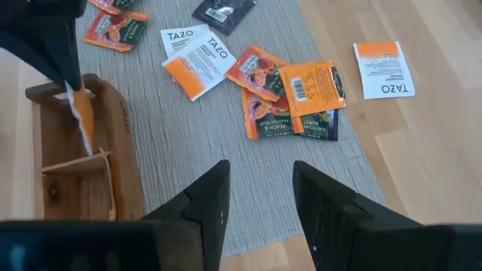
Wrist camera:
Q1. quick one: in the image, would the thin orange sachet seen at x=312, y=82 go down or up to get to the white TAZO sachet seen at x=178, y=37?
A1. up

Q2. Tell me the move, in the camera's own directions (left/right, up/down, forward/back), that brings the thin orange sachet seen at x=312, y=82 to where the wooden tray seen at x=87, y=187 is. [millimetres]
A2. 256 mm left; 122 mm down; 35 mm back

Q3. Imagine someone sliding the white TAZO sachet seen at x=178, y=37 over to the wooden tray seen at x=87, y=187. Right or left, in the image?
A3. left

